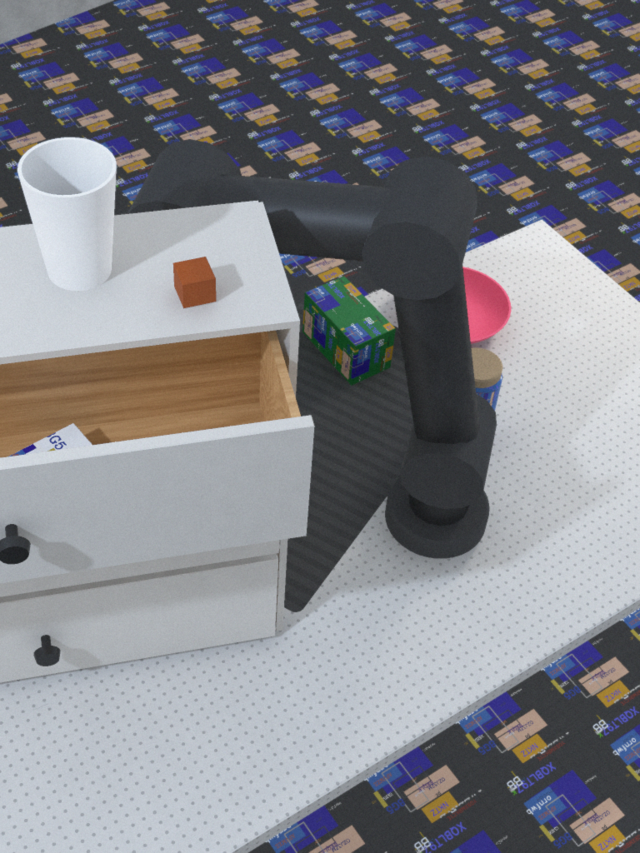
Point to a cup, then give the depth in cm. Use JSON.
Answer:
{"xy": [74, 217], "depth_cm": 101.1}

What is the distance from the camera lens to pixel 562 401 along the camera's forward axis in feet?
5.589

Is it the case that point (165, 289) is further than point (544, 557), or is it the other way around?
point (544, 557)

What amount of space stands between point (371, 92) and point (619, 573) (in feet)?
8.335

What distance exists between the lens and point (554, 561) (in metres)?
1.528

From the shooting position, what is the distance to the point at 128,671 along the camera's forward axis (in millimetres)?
1397

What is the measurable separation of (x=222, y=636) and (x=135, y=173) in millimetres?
2280

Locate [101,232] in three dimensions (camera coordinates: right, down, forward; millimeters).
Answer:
(-181, -161, 1041)

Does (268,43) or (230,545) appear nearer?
(230,545)

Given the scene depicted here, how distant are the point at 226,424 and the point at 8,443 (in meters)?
0.204

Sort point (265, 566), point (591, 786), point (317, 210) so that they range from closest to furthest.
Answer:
point (317, 210)
point (265, 566)
point (591, 786)

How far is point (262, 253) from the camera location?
1.127m

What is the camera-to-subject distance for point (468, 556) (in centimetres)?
152.5

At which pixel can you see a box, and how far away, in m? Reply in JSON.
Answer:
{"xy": [348, 330], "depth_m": 1.663}

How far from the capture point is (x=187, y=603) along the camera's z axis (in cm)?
133.6

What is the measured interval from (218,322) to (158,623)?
1.392 feet

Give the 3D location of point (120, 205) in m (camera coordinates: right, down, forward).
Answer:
(-0.533, -0.591, 3.352)

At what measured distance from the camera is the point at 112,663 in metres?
1.391

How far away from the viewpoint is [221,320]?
1.068 meters
